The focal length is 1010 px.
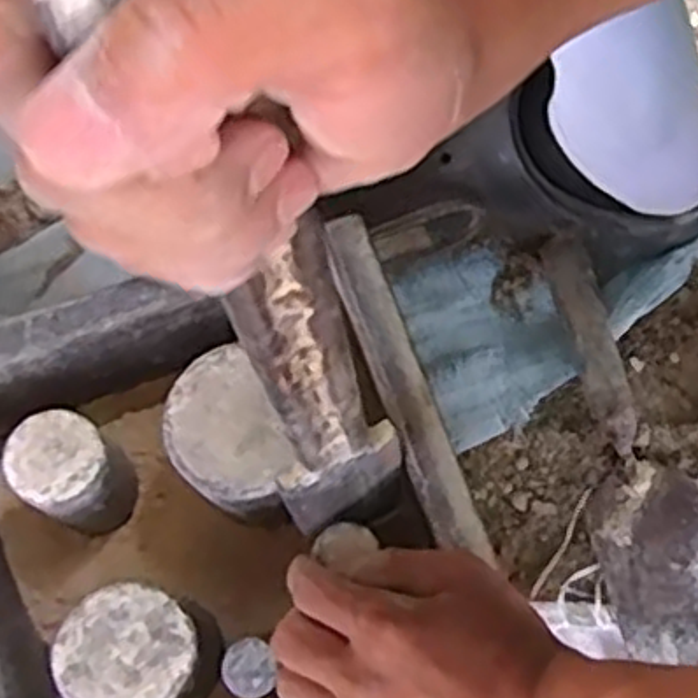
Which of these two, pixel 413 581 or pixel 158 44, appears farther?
pixel 413 581

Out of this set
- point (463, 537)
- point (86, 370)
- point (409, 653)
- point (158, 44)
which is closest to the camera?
point (158, 44)

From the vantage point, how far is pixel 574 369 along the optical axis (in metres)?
0.595

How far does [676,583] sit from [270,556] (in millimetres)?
220

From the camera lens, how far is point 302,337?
30.5 cm

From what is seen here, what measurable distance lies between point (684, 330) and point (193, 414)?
309mm

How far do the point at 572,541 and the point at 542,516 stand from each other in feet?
0.073

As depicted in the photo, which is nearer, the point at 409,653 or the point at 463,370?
the point at 409,653

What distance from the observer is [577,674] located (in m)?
0.364

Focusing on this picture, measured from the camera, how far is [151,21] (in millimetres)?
158

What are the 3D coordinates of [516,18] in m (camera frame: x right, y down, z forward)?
(0.037, -0.074, 0.223)

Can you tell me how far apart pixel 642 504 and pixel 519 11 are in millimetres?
394

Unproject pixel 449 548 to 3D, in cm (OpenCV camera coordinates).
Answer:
(4.5, 8.8, 44.6)

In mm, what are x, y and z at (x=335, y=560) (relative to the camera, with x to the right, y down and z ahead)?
(-5, 92, 443)

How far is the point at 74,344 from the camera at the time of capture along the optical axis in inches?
19.51

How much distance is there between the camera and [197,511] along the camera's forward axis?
542mm

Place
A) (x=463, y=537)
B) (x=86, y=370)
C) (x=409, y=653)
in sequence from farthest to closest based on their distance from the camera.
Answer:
(x=86, y=370) > (x=463, y=537) > (x=409, y=653)

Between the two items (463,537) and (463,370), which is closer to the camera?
(463,537)

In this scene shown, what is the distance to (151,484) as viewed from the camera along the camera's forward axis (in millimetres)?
545

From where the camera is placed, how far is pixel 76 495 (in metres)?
0.470

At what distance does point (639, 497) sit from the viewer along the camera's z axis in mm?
560

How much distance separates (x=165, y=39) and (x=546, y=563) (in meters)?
0.457

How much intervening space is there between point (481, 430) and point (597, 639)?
0.441ft
